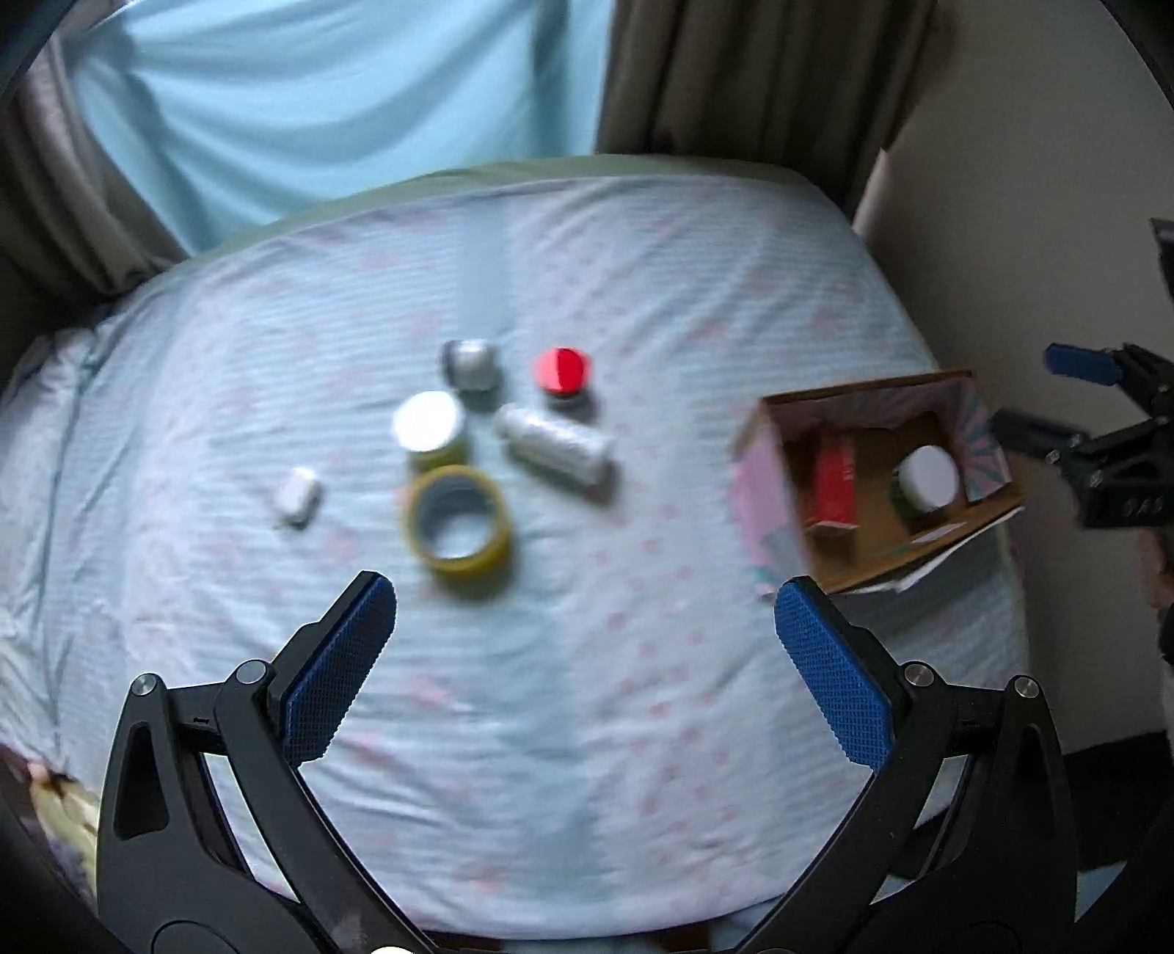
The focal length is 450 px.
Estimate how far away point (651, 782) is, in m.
0.316
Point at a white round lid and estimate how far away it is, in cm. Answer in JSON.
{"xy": [430, 419], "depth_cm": 42.0}
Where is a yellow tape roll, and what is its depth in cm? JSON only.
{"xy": [454, 514], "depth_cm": 42.1}
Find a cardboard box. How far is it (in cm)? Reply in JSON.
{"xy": [894, 415], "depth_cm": 42.2}
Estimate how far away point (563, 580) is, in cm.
39.8
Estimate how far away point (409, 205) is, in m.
0.594
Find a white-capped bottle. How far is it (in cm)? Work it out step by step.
Position in the image: (552, 442)
Opposite edges: (496, 416), (610, 466)
Span in pixels = sqrt((610 - 496)^2 + (466 - 416)^2) = 124 px
Actual span: about 12.0 cm
Depth = focal length * actual span / span in pixels = 450 * 12.0 / 124 = 43.5 cm
